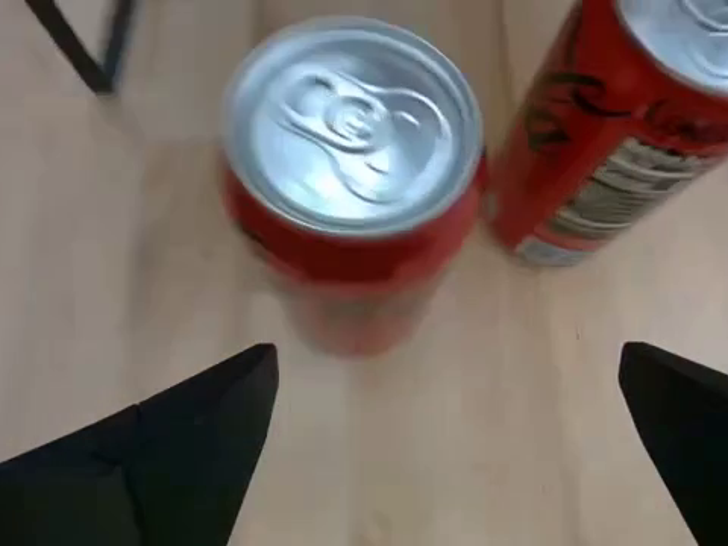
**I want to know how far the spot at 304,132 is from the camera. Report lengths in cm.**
10.6cm

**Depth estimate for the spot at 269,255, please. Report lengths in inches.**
4.4in

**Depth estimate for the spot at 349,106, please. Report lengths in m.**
0.109m

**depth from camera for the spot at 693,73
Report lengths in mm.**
113mm

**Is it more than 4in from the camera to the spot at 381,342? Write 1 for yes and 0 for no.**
1

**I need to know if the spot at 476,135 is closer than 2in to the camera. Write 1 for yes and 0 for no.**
0

